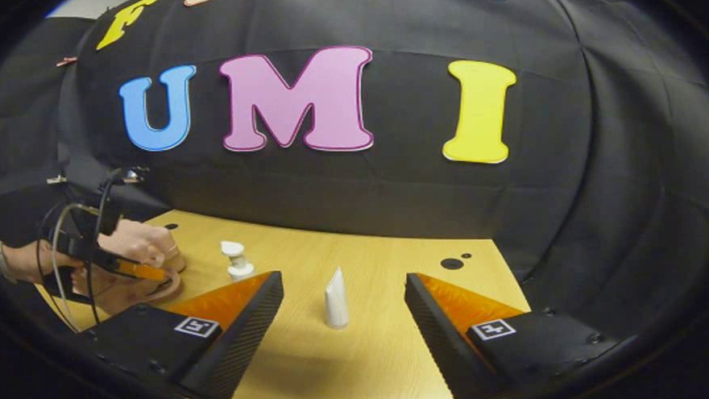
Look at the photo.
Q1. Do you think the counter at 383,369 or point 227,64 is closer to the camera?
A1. the counter at 383,369

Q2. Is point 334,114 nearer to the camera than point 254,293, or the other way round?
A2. point 254,293

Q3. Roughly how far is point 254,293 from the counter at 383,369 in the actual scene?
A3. about 0.295 metres

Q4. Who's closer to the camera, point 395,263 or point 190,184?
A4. point 395,263

